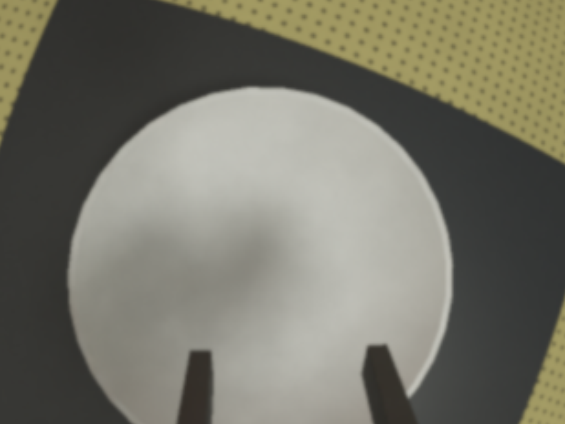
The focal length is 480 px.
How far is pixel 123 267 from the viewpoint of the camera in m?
0.214

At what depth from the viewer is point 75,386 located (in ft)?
0.731

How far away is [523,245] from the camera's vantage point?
0.259 meters

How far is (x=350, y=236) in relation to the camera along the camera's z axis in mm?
239

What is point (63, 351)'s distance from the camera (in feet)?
0.730

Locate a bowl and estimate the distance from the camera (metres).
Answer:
[258,273], 0.234 metres

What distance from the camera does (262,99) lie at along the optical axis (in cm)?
20.7

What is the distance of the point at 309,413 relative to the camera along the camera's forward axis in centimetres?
22.1

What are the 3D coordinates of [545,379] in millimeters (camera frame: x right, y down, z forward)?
(170, 103, 261)

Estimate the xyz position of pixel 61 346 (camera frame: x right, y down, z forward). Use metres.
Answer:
(-0.114, 0.069, 0.223)

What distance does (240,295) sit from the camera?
0.761 ft
